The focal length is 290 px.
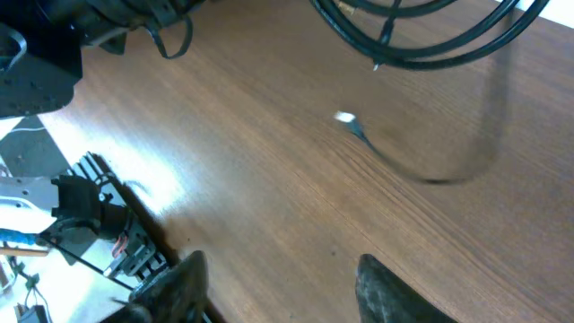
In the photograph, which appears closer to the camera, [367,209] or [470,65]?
[367,209]

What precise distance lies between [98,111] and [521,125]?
84.5 centimetres

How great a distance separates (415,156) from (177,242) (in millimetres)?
435

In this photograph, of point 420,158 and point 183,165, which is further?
point 183,165

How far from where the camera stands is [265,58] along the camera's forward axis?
2.017ft

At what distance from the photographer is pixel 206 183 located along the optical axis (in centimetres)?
54.6

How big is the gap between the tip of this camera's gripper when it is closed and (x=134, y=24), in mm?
188

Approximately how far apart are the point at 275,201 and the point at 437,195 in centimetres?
25.5

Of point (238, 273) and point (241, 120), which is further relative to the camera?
point (241, 120)

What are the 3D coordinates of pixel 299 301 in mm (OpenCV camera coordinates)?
(22, 211, 437)

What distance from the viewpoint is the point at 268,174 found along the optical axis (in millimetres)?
522

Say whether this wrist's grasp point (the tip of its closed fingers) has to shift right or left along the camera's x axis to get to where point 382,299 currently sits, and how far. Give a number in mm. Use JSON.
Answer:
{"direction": "right", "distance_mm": 24}

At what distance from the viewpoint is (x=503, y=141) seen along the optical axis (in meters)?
0.44

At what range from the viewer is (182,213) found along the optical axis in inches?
21.13

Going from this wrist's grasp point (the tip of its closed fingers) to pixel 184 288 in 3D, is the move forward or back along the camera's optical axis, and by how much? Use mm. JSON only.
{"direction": "back", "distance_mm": 22}

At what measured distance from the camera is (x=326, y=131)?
52.3 cm

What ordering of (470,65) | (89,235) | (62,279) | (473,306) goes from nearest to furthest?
(473,306)
(89,235)
(470,65)
(62,279)

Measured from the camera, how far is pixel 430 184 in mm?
448

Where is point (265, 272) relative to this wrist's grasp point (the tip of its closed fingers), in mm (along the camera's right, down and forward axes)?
(-29, 142, 369)

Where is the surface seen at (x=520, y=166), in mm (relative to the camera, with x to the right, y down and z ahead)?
(349, 8, 426)

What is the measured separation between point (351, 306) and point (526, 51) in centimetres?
50.6

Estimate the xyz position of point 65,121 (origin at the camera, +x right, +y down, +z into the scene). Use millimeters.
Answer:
(-531, -97, 701)

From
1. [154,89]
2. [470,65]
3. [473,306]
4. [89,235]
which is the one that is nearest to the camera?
[473,306]

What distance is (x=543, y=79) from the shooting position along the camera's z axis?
18.19 inches

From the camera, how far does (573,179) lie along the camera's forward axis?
40.5 cm

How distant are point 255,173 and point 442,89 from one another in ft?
1.17

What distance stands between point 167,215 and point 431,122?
497 mm
